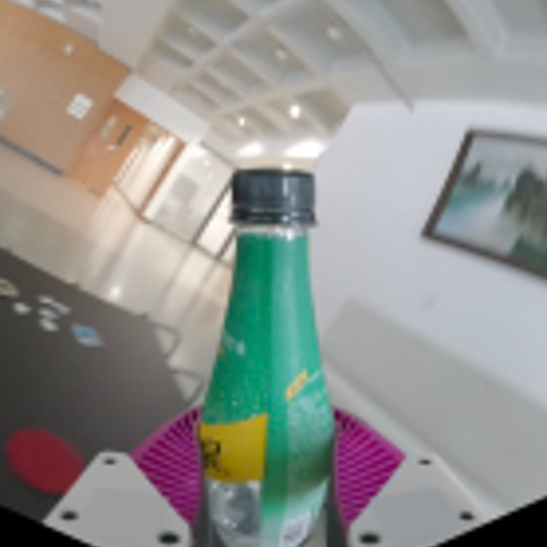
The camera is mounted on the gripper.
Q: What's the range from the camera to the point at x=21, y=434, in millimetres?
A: approximately 265 millimetres
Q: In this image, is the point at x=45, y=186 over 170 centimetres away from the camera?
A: yes
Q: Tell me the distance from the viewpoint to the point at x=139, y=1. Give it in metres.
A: approximately 3.21 metres
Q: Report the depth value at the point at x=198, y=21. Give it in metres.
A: approximately 3.58 metres
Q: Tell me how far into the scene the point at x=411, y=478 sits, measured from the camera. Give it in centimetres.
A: approximately 8 centimetres
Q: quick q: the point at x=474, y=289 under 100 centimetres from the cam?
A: no
